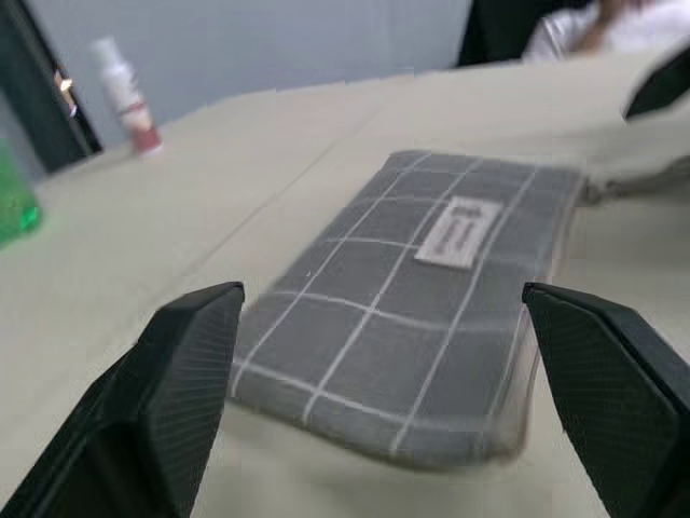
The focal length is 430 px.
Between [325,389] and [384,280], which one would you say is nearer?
[325,389]

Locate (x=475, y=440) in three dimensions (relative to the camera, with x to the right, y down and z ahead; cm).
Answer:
(3.8, 5.3, 12.5)

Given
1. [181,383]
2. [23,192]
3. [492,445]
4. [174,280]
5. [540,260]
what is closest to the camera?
[181,383]

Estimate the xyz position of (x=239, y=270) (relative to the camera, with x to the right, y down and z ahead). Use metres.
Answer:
(-0.064, 0.005, 0.259)

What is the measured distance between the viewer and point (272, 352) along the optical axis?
0.168 metres

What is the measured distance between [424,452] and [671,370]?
0.080m

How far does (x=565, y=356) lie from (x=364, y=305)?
0.339 feet

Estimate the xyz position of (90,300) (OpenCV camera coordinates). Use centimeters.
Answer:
(-16.5, 2.5, 27.2)

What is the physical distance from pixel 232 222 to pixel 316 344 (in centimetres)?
18.3

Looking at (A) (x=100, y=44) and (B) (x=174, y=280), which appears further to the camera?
(A) (x=100, y=44)

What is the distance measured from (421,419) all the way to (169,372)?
9.3 centimetres

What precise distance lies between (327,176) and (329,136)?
0.116 meters

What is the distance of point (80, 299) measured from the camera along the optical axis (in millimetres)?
277

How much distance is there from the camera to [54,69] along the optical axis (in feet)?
2.534

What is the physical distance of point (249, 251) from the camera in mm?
277

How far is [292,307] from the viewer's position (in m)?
0.189

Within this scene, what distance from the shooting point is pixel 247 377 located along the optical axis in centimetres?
16.1

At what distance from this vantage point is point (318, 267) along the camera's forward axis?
211 millimetres

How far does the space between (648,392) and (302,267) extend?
16.9 cm

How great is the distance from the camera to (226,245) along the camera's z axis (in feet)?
0.963

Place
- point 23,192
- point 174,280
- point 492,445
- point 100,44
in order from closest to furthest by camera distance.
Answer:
point 492,445
point 174,280
point 23,192
point 100,44

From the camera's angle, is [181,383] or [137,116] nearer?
[181,383]

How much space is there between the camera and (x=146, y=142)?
0.550 m
